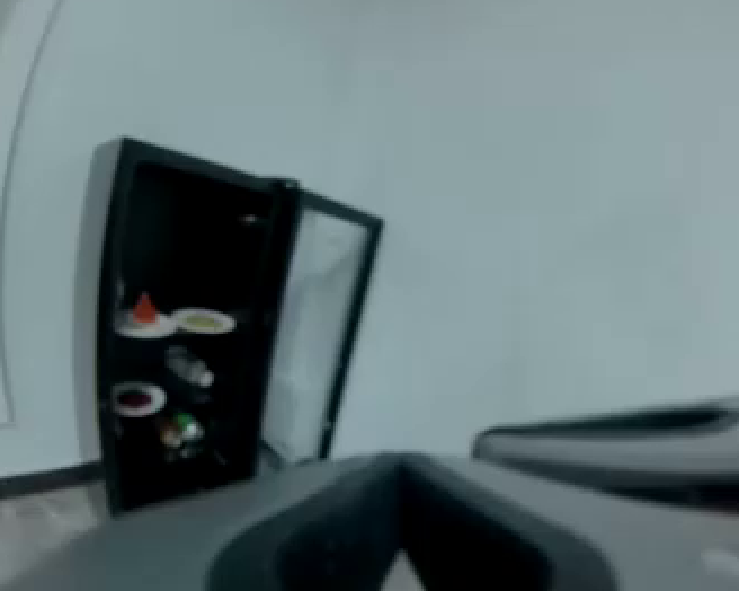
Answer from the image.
the point at (431,190) → the fridge seen at (188,319) length = 752 millimeters.
the point at (602,107) to the point at (465,278) straight line = 591 millimeters.
estimated depth of the point at (593,398) = 720 millimeters.
the fridge seen at (188,319) z distance from camera = 787 millimeters.
